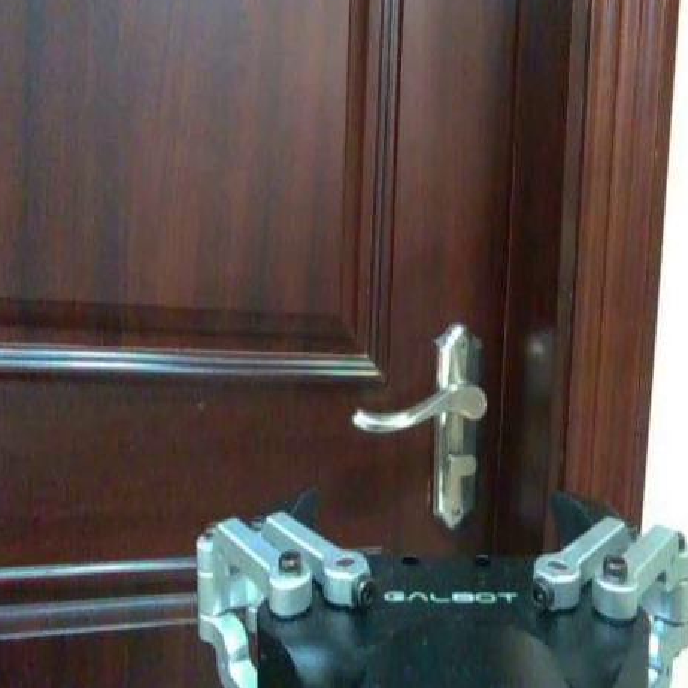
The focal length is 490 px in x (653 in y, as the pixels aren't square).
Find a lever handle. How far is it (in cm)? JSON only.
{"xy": [461, 400], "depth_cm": 40.6}
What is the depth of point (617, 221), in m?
0.358
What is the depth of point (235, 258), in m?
0.403
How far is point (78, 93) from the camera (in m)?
0.370
